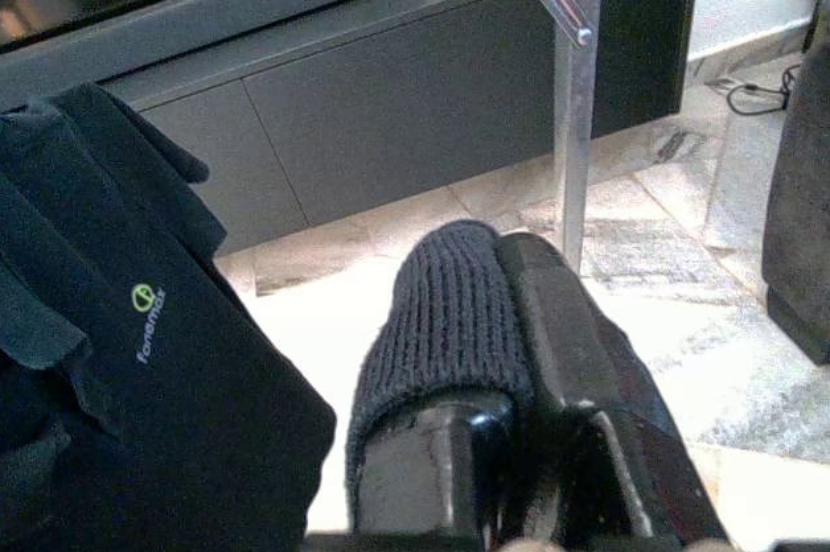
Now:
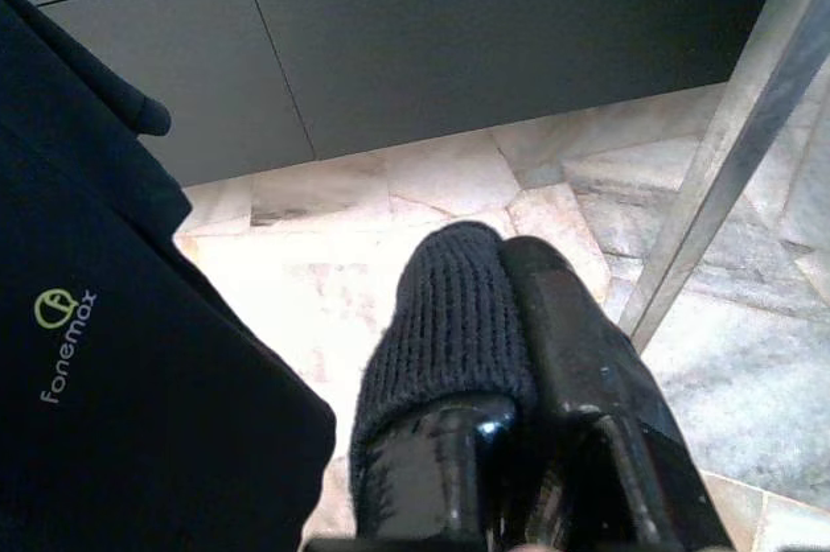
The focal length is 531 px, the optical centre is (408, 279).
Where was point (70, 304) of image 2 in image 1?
[151, 296]
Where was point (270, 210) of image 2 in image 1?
[272, 281]
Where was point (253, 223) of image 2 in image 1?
[258, 294]
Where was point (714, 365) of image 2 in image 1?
[666, 353]
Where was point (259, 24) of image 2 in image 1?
[256, 122]
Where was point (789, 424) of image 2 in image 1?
[735, 391]
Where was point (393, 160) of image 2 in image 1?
[375, 227]
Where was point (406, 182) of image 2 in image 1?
[388, 244]
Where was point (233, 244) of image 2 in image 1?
hidden
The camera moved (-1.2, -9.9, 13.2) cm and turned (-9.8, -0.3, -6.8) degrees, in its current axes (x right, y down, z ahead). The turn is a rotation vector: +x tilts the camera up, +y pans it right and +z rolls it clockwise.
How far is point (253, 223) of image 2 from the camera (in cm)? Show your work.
In image 1: (258, 294)
Lens distortion: small
Corrected for the turn = (258, 294) rotated by (9.8, 0.3, 6.8) degrees = (264, 185)
Disparity in y = 185 - 223 = -38 px
Pixels from centre = 185 - 279 = -94 px
Depth = (focal length * move down - pixels from centre * move ahead) / disparity = (531 * (-9.9) - (-94) * 13.2) / (-38) = (-5256.9 - (-1240.8)) / (-38) = -4016.1 / (-38) = 105.7 cm
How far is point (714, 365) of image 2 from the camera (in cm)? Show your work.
In image 1: (666, 353)
Lens distortion: small
Corrected for the turn = (666, 353) rotated by (9.8, 0.3, 6.8) degrees = (661, 292)
Disparity in y = 292 - 365 = -73 px
Pixels from centre = 292 - 279 = 13 px
Depth = (focal length * move down - pixels from centre * move ahead) / disparity = (531 * (-9.9) - 13 * 13.2) / (-73) = (-5256.9 - 171.6) / (-73) = -5428.5 / (-73) = 74.4 cm
